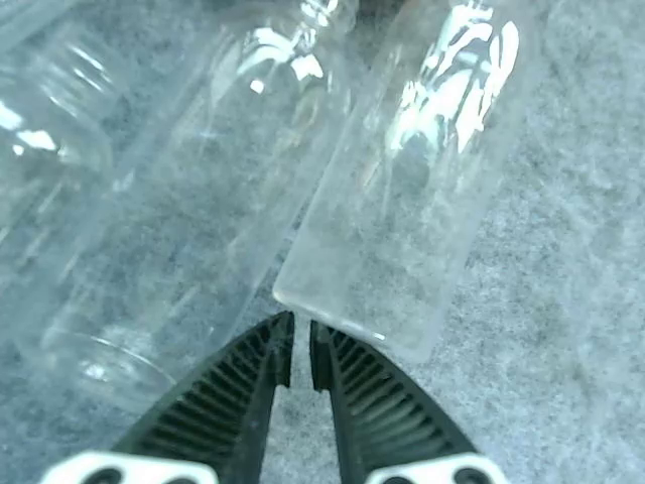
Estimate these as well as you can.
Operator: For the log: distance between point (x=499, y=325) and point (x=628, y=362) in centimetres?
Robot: 4.8
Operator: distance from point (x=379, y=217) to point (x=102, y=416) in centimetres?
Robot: 9.3
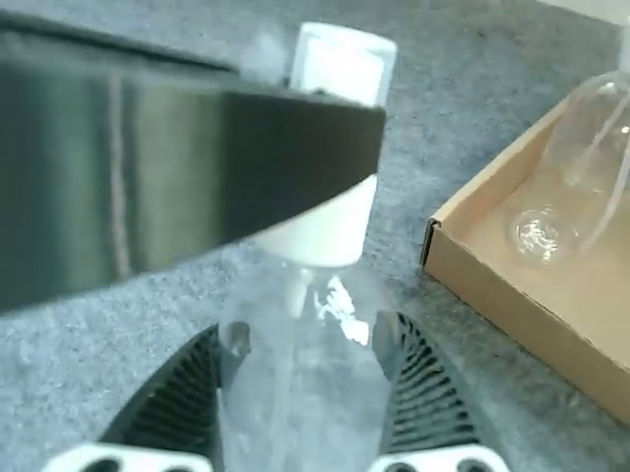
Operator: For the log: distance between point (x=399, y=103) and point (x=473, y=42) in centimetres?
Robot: 10.5
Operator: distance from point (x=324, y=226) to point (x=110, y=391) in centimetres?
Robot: 16.4
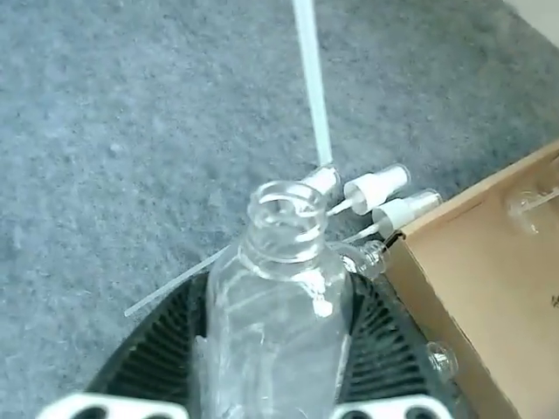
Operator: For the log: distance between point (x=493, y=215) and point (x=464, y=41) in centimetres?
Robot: 17.0
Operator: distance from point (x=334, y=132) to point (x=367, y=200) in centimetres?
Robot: 6.7
